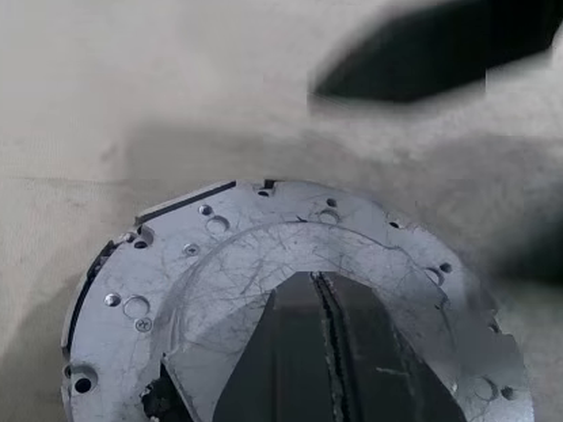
From the viewpoint of this photo, the lid at (238, 272) is 11 centimeters away.
Measured from the camera, the spot at pixel (356, 307) is 8 centimeters away.
The z-distance from the camera to the spot at pixel (96, 88) is 19 centimeters.
From the lens, the spot at pixel (224, 166) is about 18 centimeters away.
The distance between the lens and the spot at pixel (120, 348) is 10 centimeters.
In this image, the depth of the spot at pixel (452, 7) is roughly 14 centimeters.
The spot at pixel (478, 167) has a depth from the camera of 20 centimeters.
